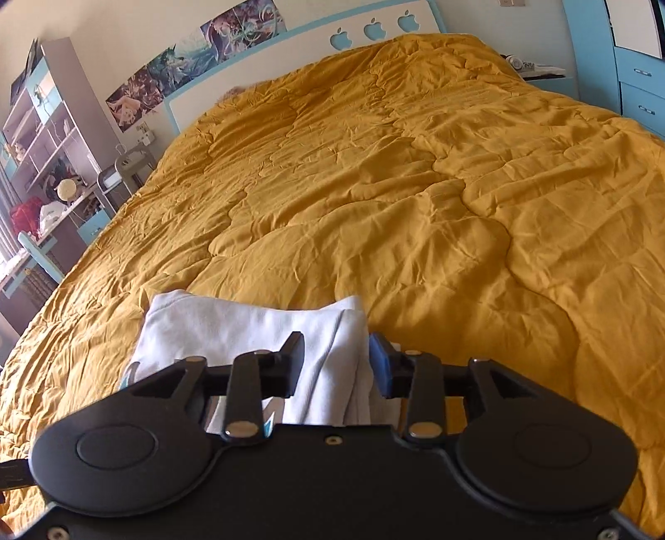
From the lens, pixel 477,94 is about 64 cm away.
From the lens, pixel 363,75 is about 104 cm away.
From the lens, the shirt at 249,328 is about 22 cm away.
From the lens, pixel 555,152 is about 31 cm away.
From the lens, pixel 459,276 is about 21 cm away.
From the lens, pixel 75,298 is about 60 cm away.
